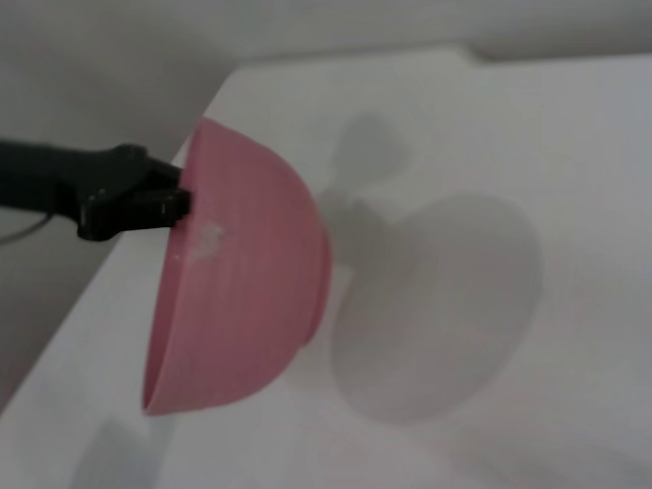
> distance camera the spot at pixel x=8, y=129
919mm
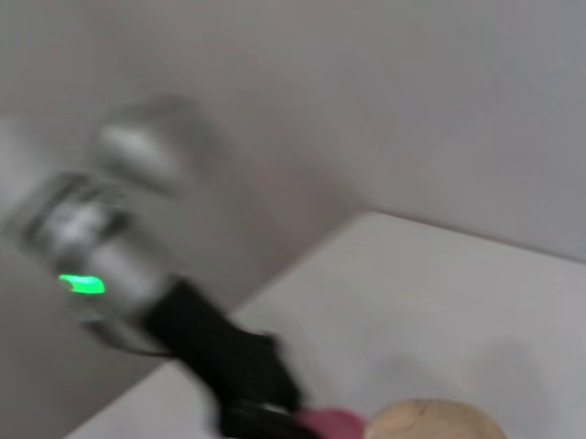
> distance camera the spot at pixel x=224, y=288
1189mm
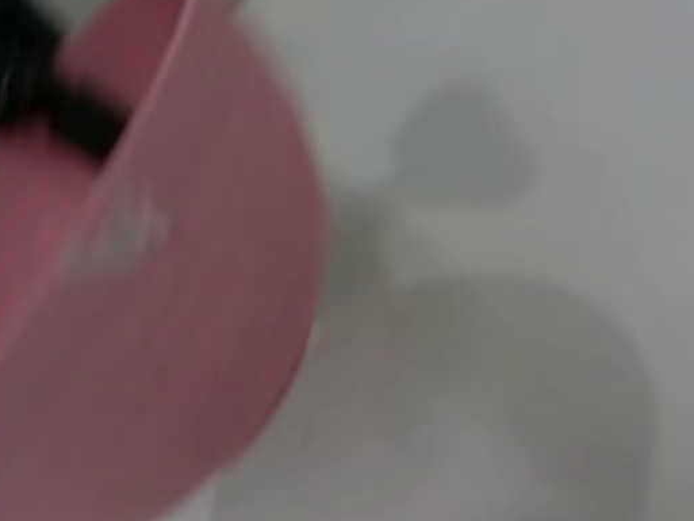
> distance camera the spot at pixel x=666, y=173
319mm
